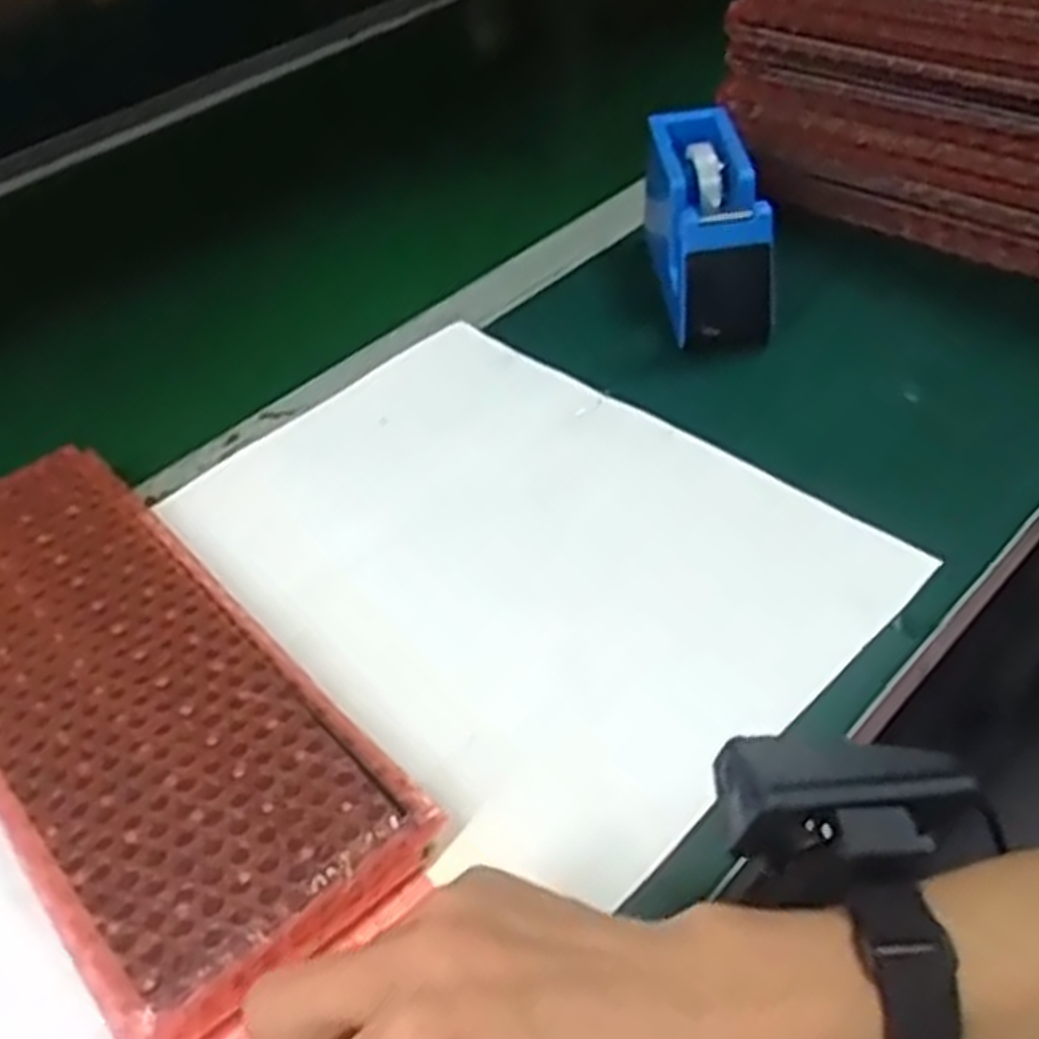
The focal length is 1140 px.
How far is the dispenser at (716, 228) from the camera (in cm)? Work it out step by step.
Opposite edges: (699, 109), (720, 348)
Real size ≈ 12.8 cm
Size in pixels = √((720 - 699)² + (348 - 109)²) = 240 px
Depth = focal length × real size / size in pixels = 1140 × 12.8 / 240 = 60.8 cm
